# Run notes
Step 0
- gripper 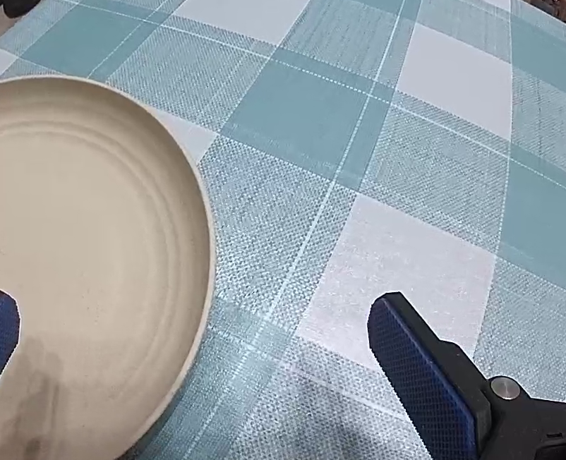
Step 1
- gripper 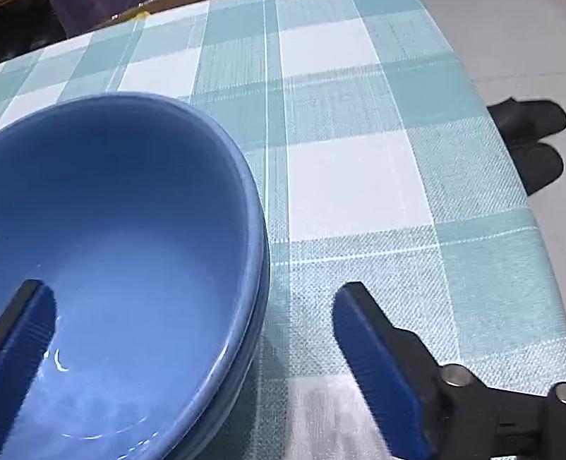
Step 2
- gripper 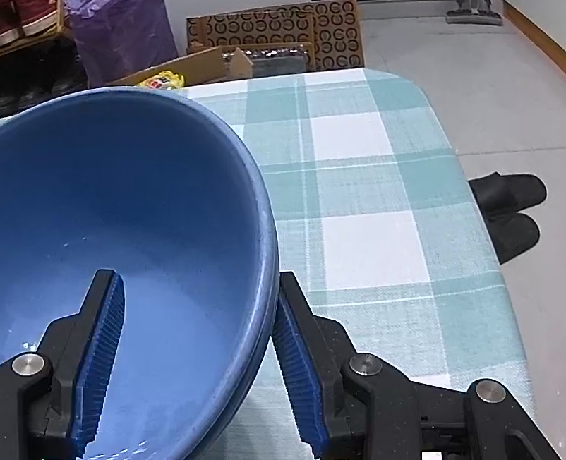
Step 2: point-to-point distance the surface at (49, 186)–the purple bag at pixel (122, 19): 85cm
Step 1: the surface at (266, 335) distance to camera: 20cm
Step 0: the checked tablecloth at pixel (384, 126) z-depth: 22cm
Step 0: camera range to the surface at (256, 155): 21cm
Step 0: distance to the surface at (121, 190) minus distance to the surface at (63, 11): -6cm
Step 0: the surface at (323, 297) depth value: 18cm
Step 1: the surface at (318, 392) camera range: 18cm
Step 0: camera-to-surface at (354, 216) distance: 20cm
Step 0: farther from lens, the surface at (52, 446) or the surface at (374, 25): the surface at (374, 25)
